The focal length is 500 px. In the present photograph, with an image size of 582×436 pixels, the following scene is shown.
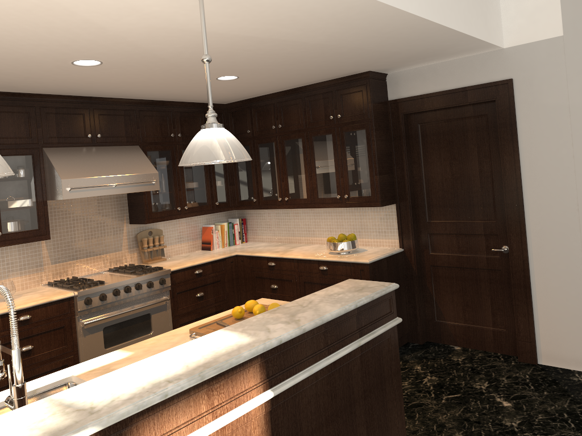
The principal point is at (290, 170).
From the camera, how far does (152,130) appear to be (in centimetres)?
514

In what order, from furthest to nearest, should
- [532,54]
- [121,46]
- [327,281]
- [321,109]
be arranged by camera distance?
[321,109], [327,281], [532,54], [121,46]

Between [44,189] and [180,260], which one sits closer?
[44,189]

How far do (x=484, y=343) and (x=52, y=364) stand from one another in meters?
3.62

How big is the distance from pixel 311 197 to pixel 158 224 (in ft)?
5.62

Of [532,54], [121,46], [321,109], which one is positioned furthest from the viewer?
[321,109]

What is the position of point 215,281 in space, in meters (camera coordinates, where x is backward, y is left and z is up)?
(-5.23, 0.79, -1.16)

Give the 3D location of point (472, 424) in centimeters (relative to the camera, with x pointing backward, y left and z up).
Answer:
(-325, -118, -165)

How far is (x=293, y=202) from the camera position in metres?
5.30

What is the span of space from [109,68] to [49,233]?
1636mm

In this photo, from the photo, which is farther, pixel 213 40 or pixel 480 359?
pixel 480 359

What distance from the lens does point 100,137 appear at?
467 centimetres

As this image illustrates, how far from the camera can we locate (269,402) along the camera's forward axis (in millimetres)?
1938

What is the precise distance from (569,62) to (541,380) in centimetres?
241

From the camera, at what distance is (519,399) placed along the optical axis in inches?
139

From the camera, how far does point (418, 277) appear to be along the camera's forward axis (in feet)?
15.6

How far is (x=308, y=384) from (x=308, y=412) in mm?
121

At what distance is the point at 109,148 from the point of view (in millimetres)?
4738

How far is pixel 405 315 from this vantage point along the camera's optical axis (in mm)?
4793

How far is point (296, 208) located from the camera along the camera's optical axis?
5.28 metres

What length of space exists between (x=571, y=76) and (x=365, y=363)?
277cm

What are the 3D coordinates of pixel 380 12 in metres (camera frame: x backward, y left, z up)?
(-2.82, -0.50, 0.89)

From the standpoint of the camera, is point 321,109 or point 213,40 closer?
point 213,40
